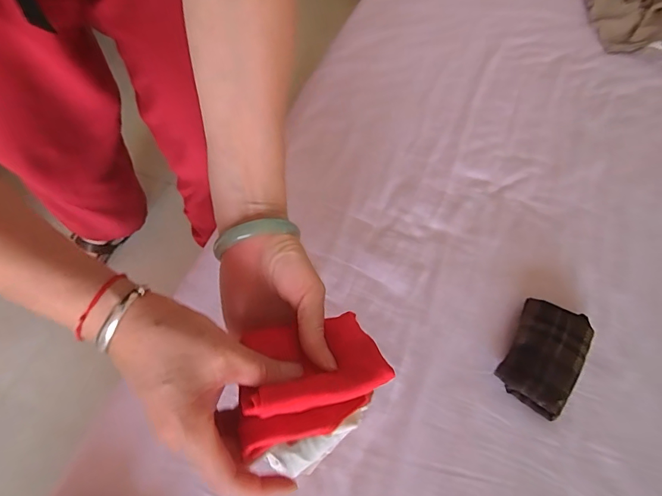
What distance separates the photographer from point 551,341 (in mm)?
402

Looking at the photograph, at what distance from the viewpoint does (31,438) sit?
32.57 inches

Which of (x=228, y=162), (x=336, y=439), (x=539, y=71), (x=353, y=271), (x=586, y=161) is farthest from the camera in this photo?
(x=539, y=71)

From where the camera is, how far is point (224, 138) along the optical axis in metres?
0.304

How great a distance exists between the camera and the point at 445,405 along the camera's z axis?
404 mm

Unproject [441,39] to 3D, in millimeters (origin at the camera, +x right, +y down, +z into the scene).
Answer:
(188, -356, 711)

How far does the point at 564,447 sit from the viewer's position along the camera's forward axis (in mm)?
393

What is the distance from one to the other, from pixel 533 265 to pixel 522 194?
0.107 m

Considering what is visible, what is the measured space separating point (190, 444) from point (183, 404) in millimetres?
22

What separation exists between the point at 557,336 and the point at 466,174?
245 millimetres

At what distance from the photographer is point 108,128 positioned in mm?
630

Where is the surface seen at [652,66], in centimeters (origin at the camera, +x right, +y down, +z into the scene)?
(49.1, -27.7, 63.5)

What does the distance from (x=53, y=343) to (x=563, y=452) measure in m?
1.013

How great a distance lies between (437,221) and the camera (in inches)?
20.39

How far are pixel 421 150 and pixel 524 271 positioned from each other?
0.213m

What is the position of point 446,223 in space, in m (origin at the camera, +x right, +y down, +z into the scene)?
(0.143, -0.030, 0.515)

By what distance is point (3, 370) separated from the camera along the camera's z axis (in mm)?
865

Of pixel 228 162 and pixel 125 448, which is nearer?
pixel 228 162

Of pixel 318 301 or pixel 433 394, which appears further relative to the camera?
pixel 433 394

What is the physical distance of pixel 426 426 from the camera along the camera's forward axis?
15.64 inches

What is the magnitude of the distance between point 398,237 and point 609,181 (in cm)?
30.6

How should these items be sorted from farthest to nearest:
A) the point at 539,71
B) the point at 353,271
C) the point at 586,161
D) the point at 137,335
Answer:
the point at 539,71
the point at 586,161
the point at 353,271
the point at 137,335

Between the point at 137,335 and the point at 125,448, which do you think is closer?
the point at 137,335
